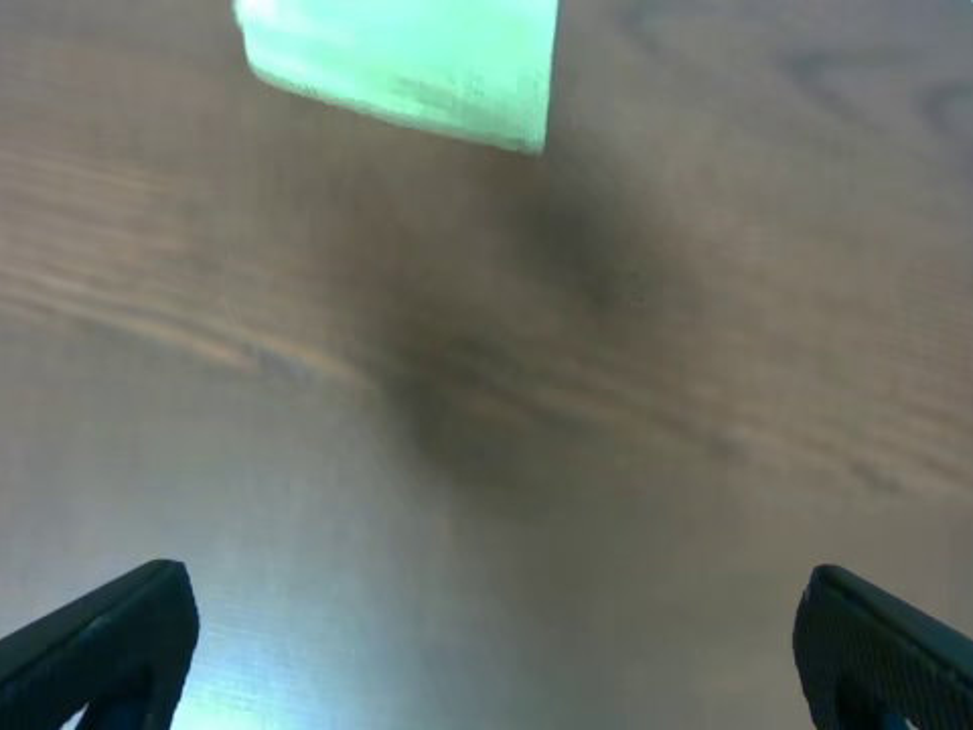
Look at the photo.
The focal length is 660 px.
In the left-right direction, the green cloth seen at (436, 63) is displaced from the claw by 2.7 centimetres to the left.
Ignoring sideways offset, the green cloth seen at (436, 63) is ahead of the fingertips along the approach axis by 29.7 centimetres.
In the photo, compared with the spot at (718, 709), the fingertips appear higher.
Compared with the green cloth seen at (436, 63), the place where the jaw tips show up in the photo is lower.
